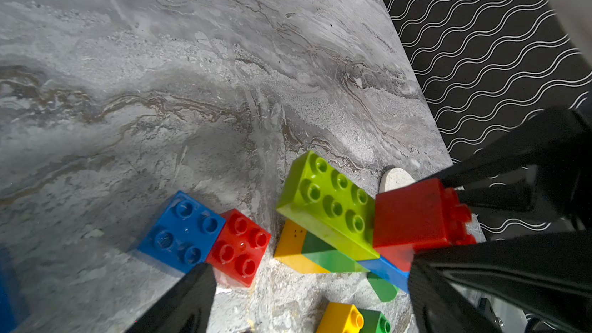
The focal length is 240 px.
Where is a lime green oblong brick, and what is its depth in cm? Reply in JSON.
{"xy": [323, 200], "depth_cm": 12.8}
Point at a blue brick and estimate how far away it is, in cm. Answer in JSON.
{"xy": [180, 239], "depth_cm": 12.6}
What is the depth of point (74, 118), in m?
0.142
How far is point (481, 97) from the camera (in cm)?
57.5
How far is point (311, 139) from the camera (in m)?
0.276
